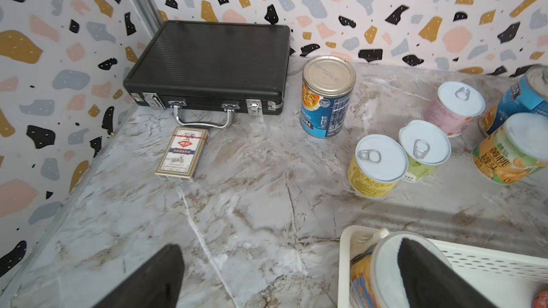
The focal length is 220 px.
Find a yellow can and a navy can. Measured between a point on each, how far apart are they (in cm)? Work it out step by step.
Yellow can: pixel (378, 166), depth ≈ 32.1 cm
Navy can: pixel (329, 74), depth ≈ 35.4 cm
Offset across the image ≈ 14.5 cm
Depth offset = 35.4 - 32.1 = 3.3 cm
Straight-line distance = sqrt(offset across the image^2 + depth offset^2) = sqrt(14.5^2 + 3.3^2) = 14.9 cm
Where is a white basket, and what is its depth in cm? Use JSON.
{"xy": [507, 276], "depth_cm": 29.7}
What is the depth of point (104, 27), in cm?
44.5
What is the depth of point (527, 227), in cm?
33.3
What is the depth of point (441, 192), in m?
0.362
